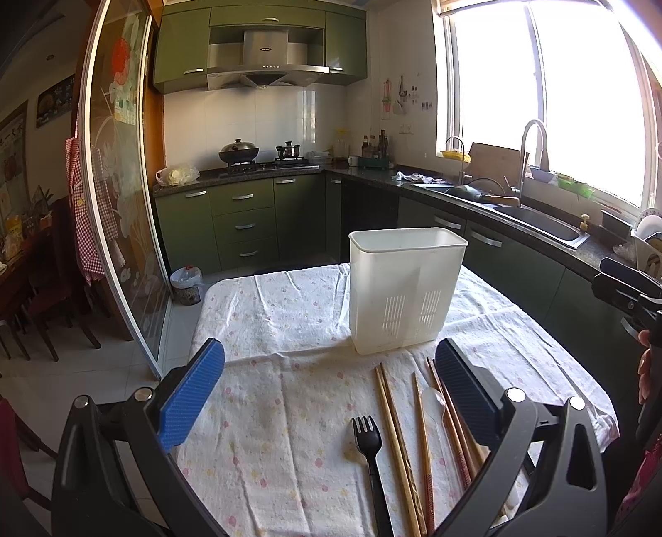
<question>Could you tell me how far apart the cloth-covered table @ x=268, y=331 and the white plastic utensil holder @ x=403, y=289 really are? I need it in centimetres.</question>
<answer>Roughly 21.3 centimetres.</answer>
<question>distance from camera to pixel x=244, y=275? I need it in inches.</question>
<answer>Roughly 76.8 inches.</answer>
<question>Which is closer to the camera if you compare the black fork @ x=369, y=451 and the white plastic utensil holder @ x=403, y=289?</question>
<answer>The black fork.</answer>
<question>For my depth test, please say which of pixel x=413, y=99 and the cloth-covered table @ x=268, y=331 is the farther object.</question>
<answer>Pixel x=413, y=99.</answer>
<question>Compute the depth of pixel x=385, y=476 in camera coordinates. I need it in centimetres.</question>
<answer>Roughly 18.2 centimetres.</answer>
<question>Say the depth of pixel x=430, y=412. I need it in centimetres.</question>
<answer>Roughly 24.6 centimetres.</answer>
